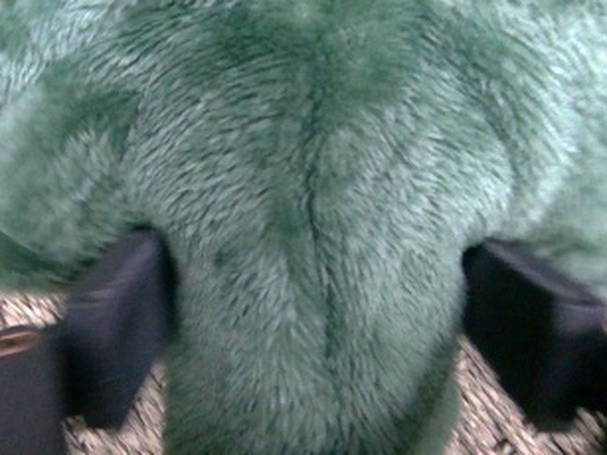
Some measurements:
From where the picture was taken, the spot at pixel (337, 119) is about 8.0 centimeters away.
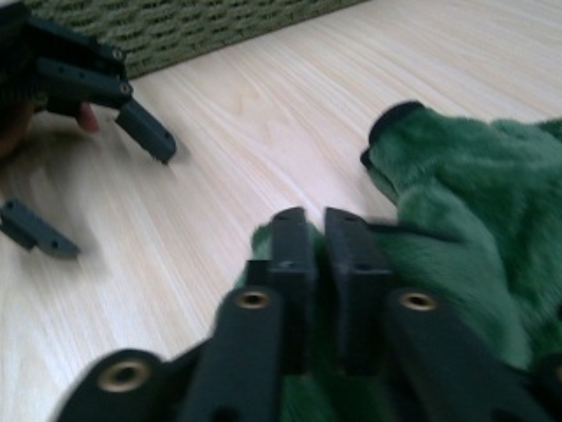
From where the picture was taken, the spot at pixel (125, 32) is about 28.5 centimeters away.
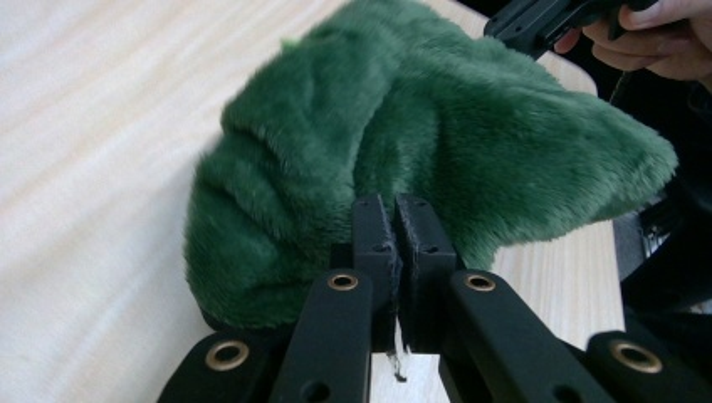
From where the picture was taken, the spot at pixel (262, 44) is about 24.0 centimeters away.
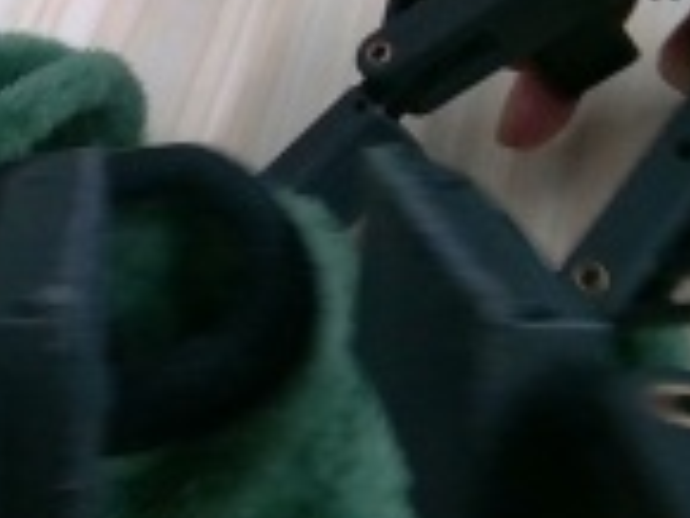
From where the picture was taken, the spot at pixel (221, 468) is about 13.0 centimeters away.
